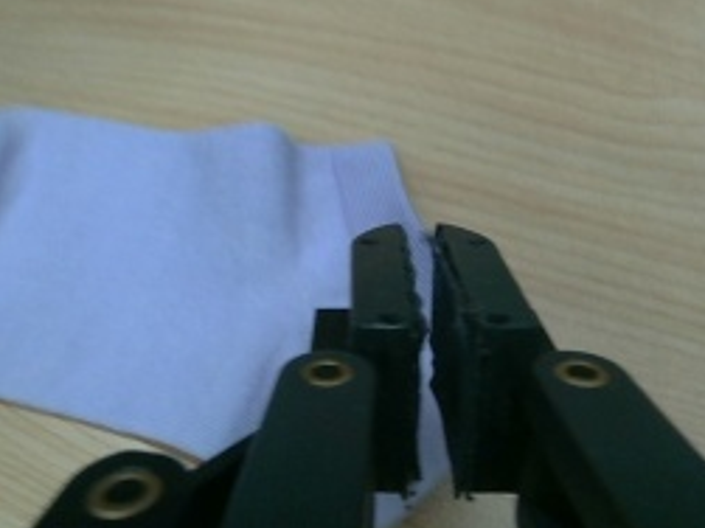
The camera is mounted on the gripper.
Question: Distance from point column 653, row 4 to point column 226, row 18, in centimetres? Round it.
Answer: That's roughly 14 centimetres.

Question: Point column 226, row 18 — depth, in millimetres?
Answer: Estimated at 200 millimetres.

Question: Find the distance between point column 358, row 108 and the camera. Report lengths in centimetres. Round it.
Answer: Estimated at 18 centimetres.

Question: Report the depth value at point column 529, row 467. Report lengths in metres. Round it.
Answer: It's 0.07 metres away.

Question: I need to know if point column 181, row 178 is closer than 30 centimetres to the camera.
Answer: Yep

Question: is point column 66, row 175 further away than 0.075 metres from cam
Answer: Yep

